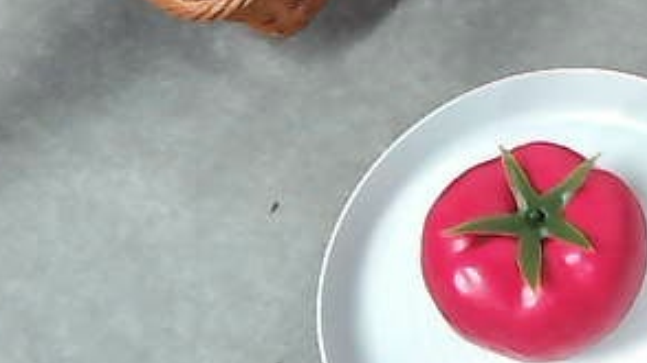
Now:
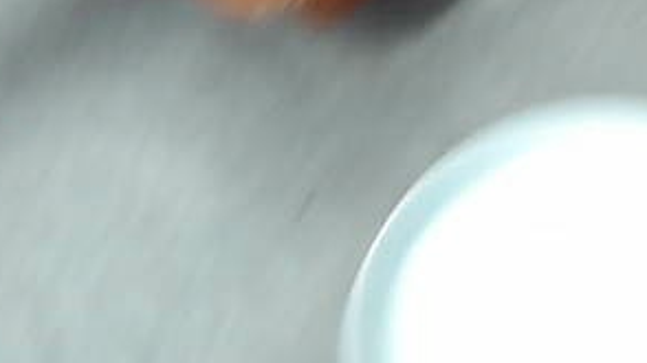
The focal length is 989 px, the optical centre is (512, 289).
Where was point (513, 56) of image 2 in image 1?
[453, 45]
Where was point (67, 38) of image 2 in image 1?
[47, 89]
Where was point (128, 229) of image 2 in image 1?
[113, 253]
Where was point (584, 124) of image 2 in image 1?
[522, 96]
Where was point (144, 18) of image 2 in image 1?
[115, 61]
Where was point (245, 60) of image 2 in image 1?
[209, 85]
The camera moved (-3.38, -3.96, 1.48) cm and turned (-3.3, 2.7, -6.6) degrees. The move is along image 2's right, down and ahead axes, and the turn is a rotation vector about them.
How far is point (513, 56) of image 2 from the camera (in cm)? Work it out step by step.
In image 1: (453, 45)
Lens distortion: small
Corrected for the turn = (453, 45) rotated by (3.3, -2.7, 6.6) degrees = (437, -25)
Shift in y = -25 - 56 = -81 px
Pixels from centre = -25 - 289 = -314 px
Depth = (focal length × move down - pixels from centre × move ahead) / shift = (989 × (-3.96) - (-314) × 1.48) / (-81) = (-3916.44 - (-464.72)) / (-81) = -3451.72 / (-81) = 42.6 cm
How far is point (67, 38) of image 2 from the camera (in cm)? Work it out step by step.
In image 1: (47, 89)
Lens distortion: small
Corrected for the turn = (47, 89) rotated by (3.3, -2.7, 6.6) degrees = (12, -34)
Shift in y = -34 - 38 = -72 px
Pixels from centre = -34 - 289 = -323 px
Depth = (focal length × move down - pixels from centre × move ahead) / shift = (989 × (-3.96) - (-323) × 1.48) / (-72) = (-3916.44 - (-478.04)) / (-72) = -3438.4 / (-72) = 47.8 cm
